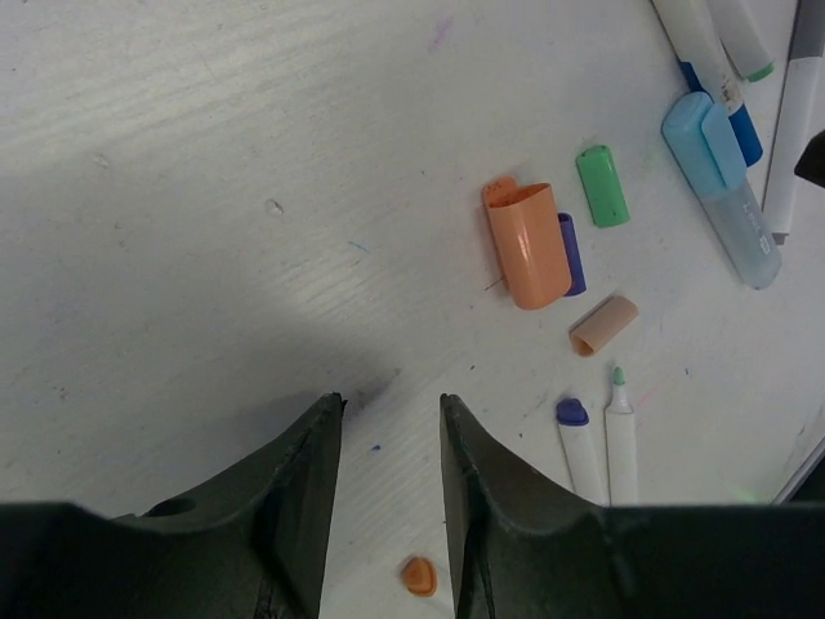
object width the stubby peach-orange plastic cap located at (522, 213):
2.2 centimeters
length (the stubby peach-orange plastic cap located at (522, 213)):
4.6 centimeters
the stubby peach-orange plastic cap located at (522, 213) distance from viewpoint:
16.0 centimeters
